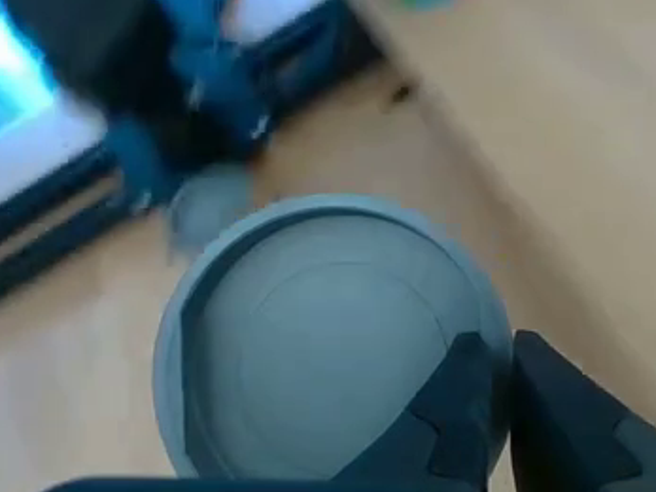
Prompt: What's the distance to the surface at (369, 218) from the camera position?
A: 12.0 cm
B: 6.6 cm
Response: A

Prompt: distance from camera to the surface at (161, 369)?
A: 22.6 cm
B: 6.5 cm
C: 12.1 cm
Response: C

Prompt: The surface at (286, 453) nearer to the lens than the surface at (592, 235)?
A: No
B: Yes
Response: B

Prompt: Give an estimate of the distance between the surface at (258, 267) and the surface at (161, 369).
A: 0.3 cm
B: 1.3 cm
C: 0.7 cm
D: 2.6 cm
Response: D

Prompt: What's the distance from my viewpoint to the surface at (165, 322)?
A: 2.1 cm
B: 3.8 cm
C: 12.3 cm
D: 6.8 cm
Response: C

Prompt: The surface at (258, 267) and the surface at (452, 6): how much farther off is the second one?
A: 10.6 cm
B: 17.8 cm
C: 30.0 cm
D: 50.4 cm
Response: B

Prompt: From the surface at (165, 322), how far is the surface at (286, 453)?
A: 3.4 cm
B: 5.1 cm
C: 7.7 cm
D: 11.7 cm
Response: A

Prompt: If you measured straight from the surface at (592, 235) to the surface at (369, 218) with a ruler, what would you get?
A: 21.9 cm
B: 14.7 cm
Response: B

